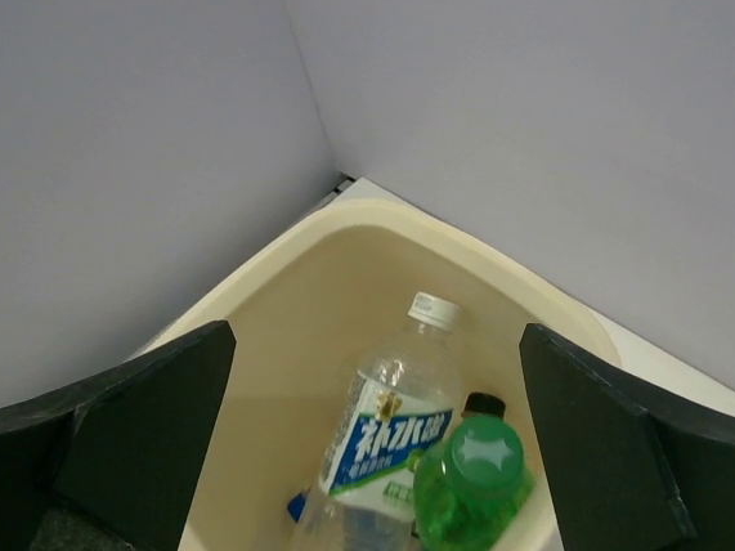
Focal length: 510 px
**How much more distant from the viewpoint is point (148, 52) than point (550, 10)? (Unit: m) A rough figure will do.**
0.16m

**Out of point (55, 50) and point (357, 72), which is closer in?**
point (55, 50)

**What distance is there between point (148, 52) and point (165, 237)? (Unit: m) A rough figure will do.**
0.21m

**What's the camera depth reading for point (711, 44)? (Unit: m) A rough figure will do.**
0.27m

**distance point (711, 44) and point (550, 10)
(Unit: m) A rough figure will do.**
0.10m

**What is the distance between point (532, 401) and point (55, 50), measured point to point? (Unit: m) A rough figure will do.**
0.49m

**For point (532, 401) and point (165, 237), which is farther from the camera?**
point (165, 237)

